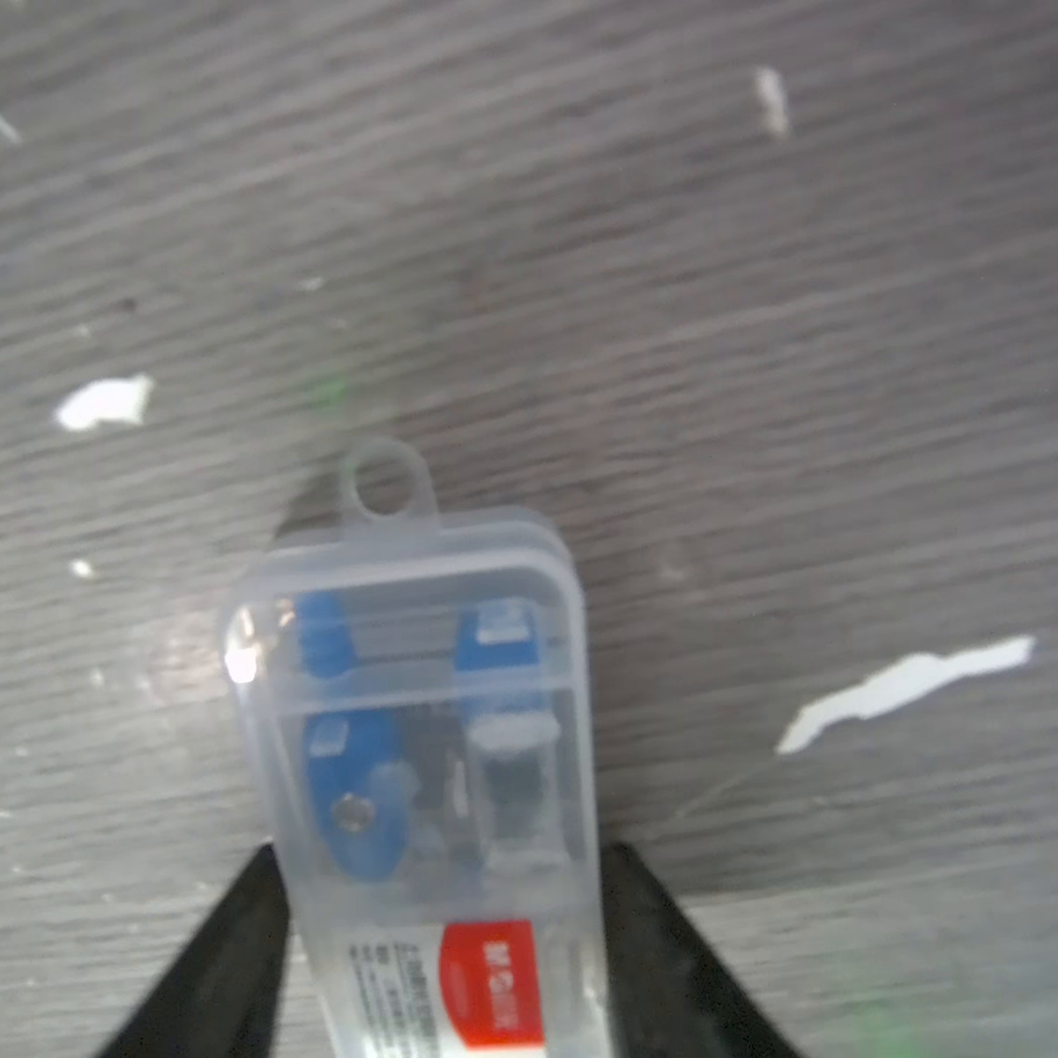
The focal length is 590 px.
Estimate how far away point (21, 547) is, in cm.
7.9
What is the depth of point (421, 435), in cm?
7.1
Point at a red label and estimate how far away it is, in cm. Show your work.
Position in the image: (488, 964)
Opposite edges: (441, 989), (537, 980)
Apparent span = √((537 − 441)² + (989 − 980)²) = 96 px
Actual span ≈ 1.3 cm
Depth = focal length × actual span / apparent span = 590 × 1.3 / 96 = 8.0 cm
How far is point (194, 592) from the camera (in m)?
0.080
